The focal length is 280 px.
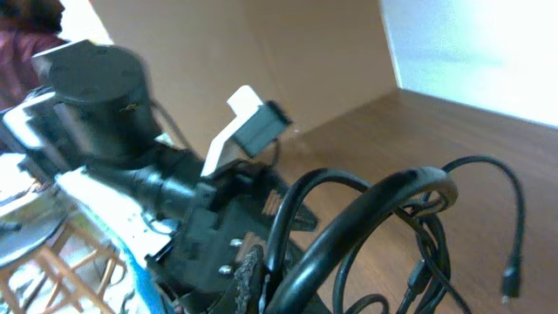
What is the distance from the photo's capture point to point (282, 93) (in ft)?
3.127

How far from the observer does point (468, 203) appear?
49.8cm

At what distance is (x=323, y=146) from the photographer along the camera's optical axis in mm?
880

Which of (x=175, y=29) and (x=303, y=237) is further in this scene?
(x=175, y=29)

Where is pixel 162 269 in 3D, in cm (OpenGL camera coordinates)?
(-16.2, -16.0, -40.2)

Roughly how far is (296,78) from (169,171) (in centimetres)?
78.5

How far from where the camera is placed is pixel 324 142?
2.945 feet

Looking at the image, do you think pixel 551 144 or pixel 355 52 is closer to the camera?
pixel 551 144

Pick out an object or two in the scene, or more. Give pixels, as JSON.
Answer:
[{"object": "cable strand", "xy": [345, 177]}]

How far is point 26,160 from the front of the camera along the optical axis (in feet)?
1.258

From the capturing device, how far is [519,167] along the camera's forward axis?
52.1 centimetres

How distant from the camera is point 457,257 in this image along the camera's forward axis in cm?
42.4

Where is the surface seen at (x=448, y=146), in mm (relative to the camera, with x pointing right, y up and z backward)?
(397, 22, -649)

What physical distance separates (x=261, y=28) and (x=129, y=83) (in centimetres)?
76.8

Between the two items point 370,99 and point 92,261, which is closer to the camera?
point 370,99

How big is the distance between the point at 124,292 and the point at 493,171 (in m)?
2.022

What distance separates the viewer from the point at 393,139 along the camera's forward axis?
0.761 m

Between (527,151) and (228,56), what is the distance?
775 mm
